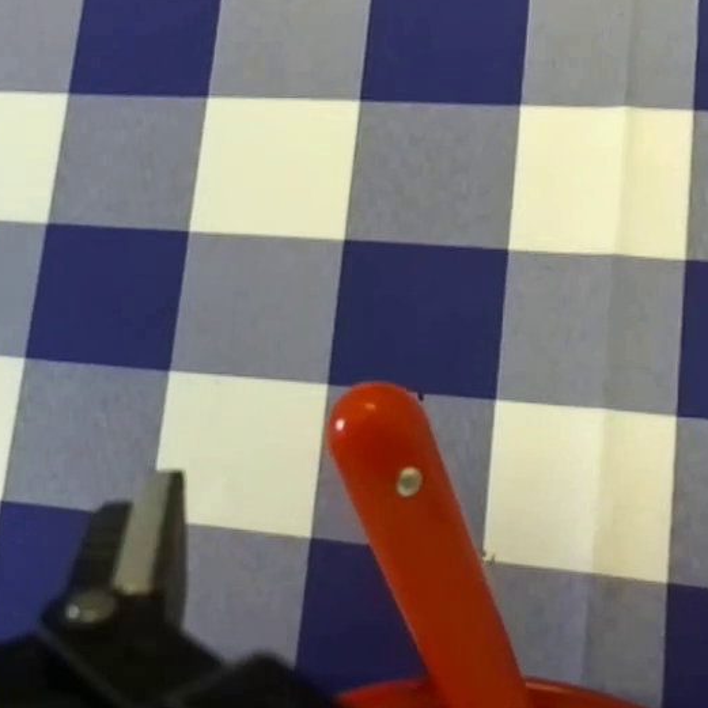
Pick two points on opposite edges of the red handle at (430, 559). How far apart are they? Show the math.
True size ≈ 1.6 cm
Edge pixels: (385, 577), (472, 544)
Size in the image = √((472 − 385)² + (577 − 544)²) = 93 px
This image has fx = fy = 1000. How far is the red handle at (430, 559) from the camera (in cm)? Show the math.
Depth = focal length × true size / size in the image = 1000 × 1.6 / 93 = 17.2 cm
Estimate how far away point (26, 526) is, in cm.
27.6
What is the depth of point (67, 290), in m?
0.29
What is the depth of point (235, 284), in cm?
27.6
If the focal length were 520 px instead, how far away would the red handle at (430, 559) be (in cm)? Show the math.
Depth = focal length × true size / size in the image = 520 × 1.6 / 93 = 8.9 cm
